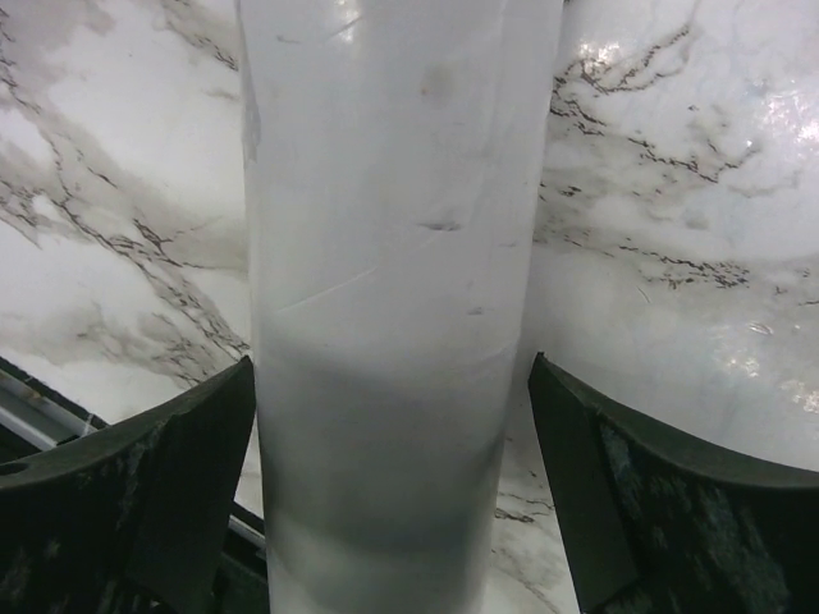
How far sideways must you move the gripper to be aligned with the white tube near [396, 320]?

0.2 centimeters to the right.

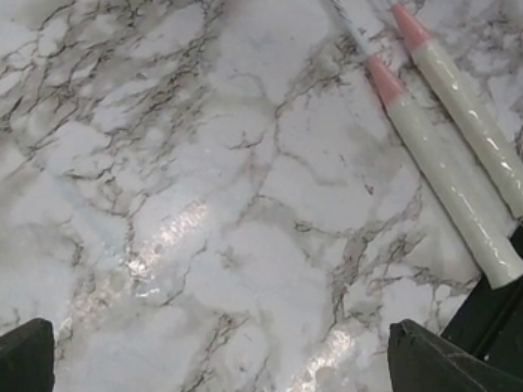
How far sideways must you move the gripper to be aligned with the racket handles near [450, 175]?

16.4 centimeters to the right.

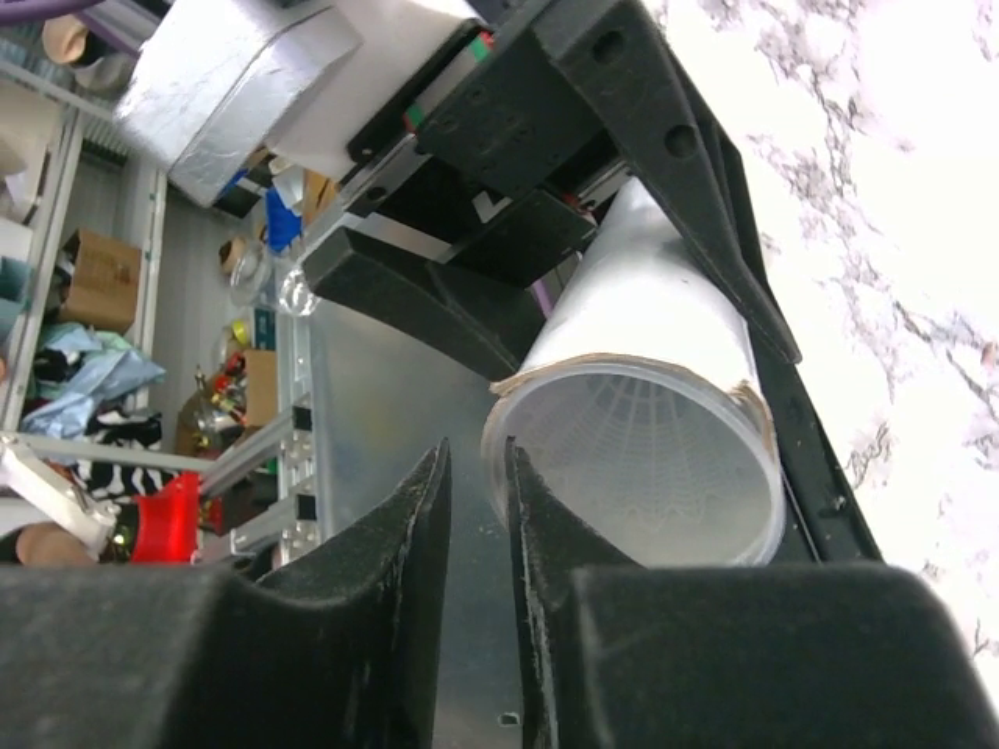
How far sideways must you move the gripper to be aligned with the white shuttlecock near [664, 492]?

4.7 centimeters to the right.

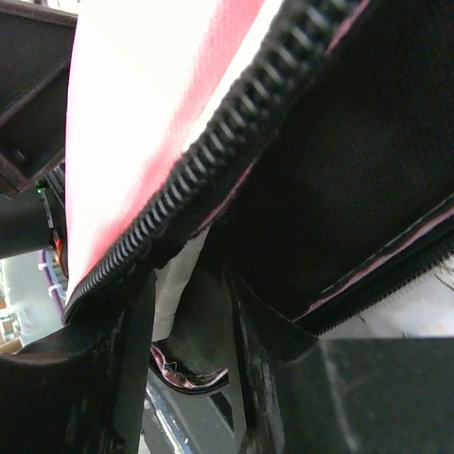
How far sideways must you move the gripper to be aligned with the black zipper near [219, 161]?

0.9 centimeters to the right.

